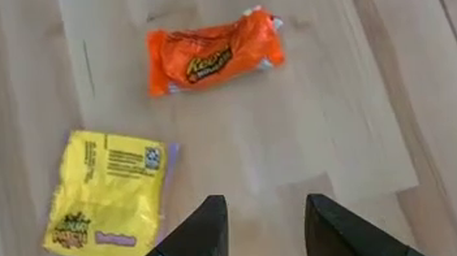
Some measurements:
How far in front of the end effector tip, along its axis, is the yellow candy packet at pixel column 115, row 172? About 5.2 in, forward only.
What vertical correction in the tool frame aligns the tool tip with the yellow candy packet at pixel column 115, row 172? It's 1.9 in down in the gripper's frame.
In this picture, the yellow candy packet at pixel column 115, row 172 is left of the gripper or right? Easy: left.
